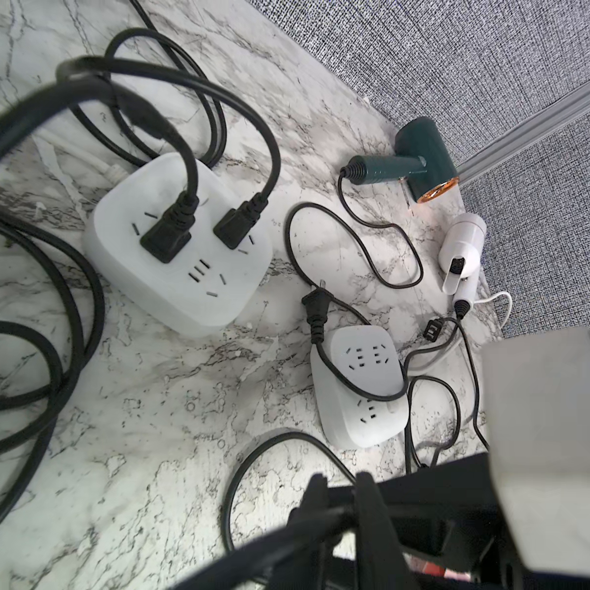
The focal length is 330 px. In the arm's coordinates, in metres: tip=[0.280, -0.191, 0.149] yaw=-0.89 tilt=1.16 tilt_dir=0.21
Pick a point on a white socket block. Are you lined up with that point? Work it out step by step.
White socket block: pixel (195, 291)
Going straight down, the gripper lands at: (335, 487)
Gap right in the picture: about -0.012 m
Gap up in the picture: about 0.097 m
Picture right, in the arm's axes = (cos(yaw), sin(yaw)) = (cos(-0.89), sin(-0.89)) = (0.629, -0.777)
Picture up, in the arm's axes = (-sin(yaw), cos(yaw)) = (0.777, 0.629)
Move = gap right * picture right + gap up * picture up = -0.012 * (0.629, -0.777) + 0.097 * (0.777, 0.629) = (0.068, 0.070) m
New position = tip + move = (0.280, -0.191) + (0.068, 0.070) = (0.348, -0.121) m
Length of the move = sqrt(0.068^2 + 0.070^2) = 0.098 m
Lined up (within 0.02 m)? 0.098 >= 0.02, so no
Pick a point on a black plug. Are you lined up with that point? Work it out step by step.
Black plug: pixel (238, 222)
Going straight down, the gripper lands at: (335, 487)
Gap right in the picture: about -0.001 m
Gap up in the picture: about 0.142 m
Picture right, in the arm's axes = (cos(yaw), sin(yaw)) = (cos(-0.89), sin(-0.89)) = (0.629, -0.777)
Picture up, in the arm's axes = (-sin(yaw), cos(yaw)) = (0.777, 0.629)
Move = gap right * picture right + gap up * picture up = -0.001 * (0.629, -0.777) + 0.142 * (0.777, 0.629) = (0.110, 0.090) m
New position = tip + move = (0.280, -0.191) + (0.110, 0.090) = (0.390, -0.101) m
Length of the move = sqrt(0.110^2 + 0.090^2) = 0.142 m
Lined up (within 0.02 m)? 0.142 >= 0.02, so no
